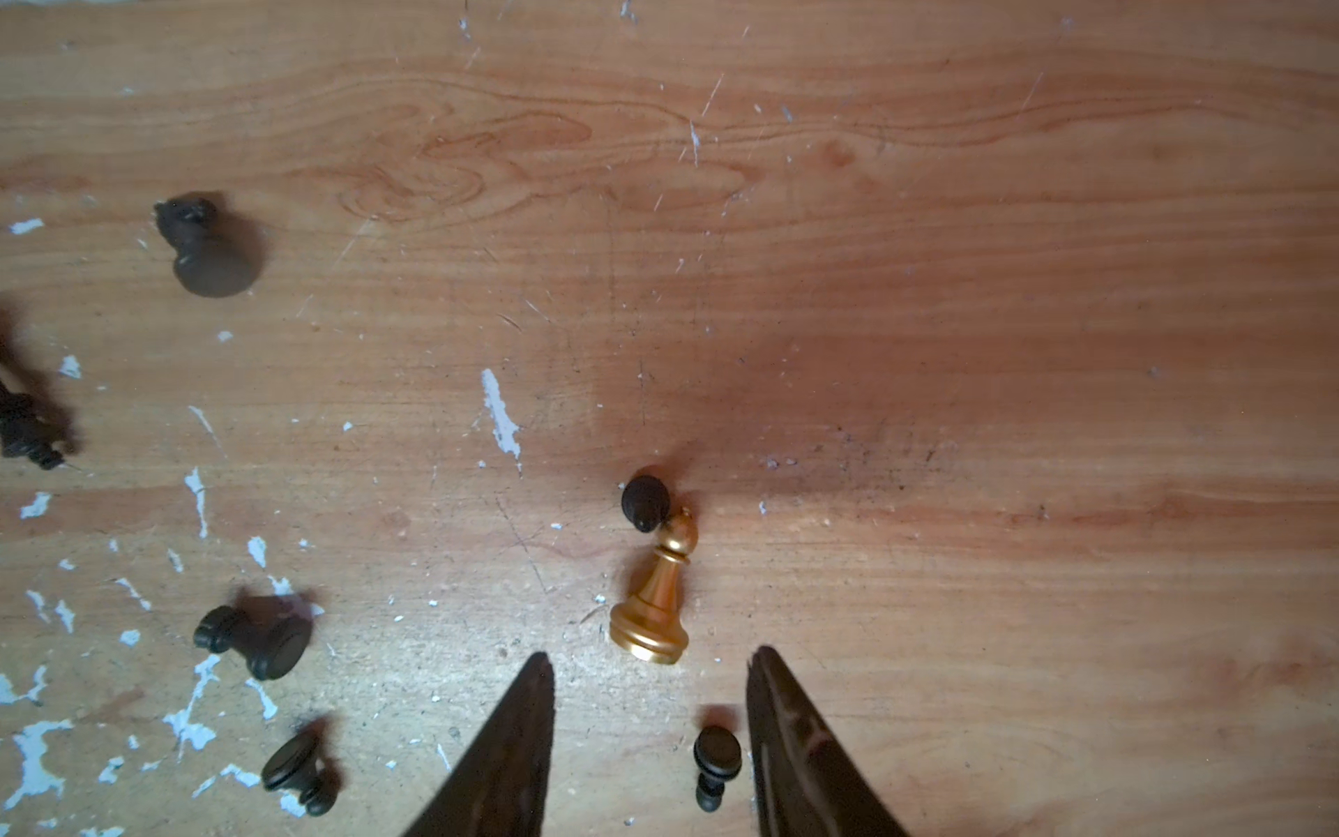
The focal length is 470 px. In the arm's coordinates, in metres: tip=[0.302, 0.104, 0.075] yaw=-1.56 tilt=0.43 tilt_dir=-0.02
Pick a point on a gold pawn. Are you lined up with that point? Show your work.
Gold pawn: pixel (648, 632)
Spot straight below the gripper: (655, 574)
Error right in the image ≈ -0.002 m
Error up in the image ≈ -0.013 m
Image right, in the arm's axes = (cos(yaw), sin(yaw)) = (cos(-1.56), sin(-1.56)) = (0.011, -1.000)
Image up, in the arm's axes = (-sin(yaw), cos(yaw)) = (1.000, 0.011)
Move = error right × image right + error up × image up = -0.002 × (0.011, -1.000) + (-0.013) × (1.000, 0.011) = (-0.013, 0.002) m
Goal = tip + move = (0.302, 0.104) + (-0.013, 0.002) = (0.289, 0.106) m
Distance to move = √((-0.013)² + 0.002²) = 0.013 m
Lined up (within 0.02 m)? 0.013 < 0.02, so yes
